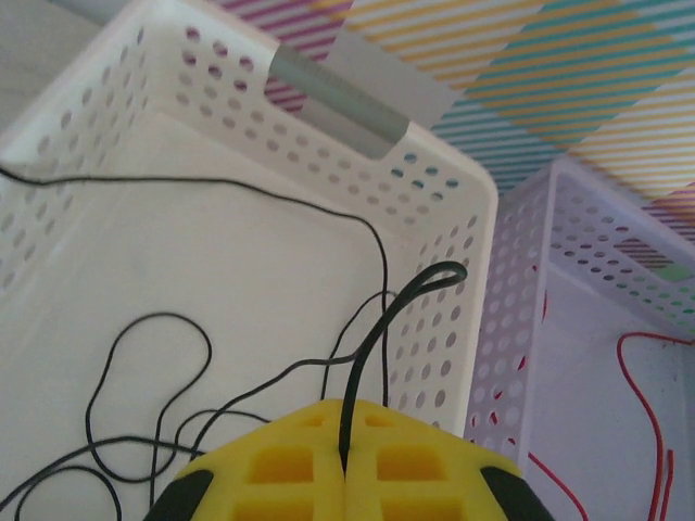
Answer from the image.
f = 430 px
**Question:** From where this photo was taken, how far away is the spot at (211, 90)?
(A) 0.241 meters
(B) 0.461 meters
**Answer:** A

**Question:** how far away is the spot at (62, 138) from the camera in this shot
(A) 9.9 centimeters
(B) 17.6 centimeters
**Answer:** B

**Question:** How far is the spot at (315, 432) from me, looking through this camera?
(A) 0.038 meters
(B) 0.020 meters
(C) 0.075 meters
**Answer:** C

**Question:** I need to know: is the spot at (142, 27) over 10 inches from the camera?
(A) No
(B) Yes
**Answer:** A

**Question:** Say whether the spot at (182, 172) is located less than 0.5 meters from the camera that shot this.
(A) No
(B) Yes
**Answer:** B

